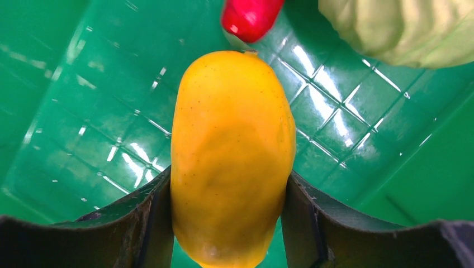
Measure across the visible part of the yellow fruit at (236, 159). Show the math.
Actual size: about 5.5 cm
Edge pixels: (171, 158), (293, 160)
Size in pixels = sqrt((293 - 171)^2 + (160 - 158)^2) = 122 px
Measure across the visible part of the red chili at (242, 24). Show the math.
Actual size: about 2.7 cm
Edge pixels: (221, 24), (274, 24)
Size in pixels = 274 - 221 = 53 px
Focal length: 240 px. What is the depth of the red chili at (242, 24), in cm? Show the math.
Depth = focal length * actual size / size in pixels = 240 * 2.7 / 53 = 12.2 cm
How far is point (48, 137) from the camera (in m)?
0.168
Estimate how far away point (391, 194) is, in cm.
15.3
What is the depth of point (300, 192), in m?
0.098
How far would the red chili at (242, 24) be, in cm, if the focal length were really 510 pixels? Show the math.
Depth = focal length * actual size / size in pixels = 510 * 2.7 / 53 = 26.0 cm
